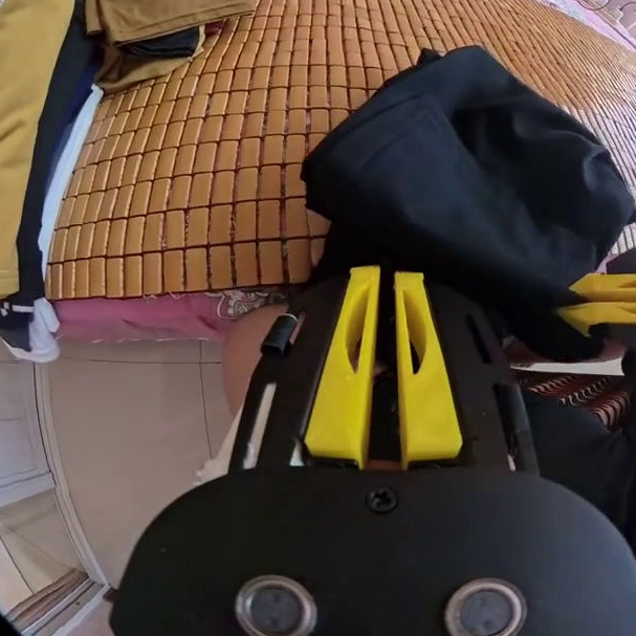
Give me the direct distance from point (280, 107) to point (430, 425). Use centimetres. 33.9
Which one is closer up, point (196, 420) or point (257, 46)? point (257, 46)
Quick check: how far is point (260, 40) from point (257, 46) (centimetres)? 2.1
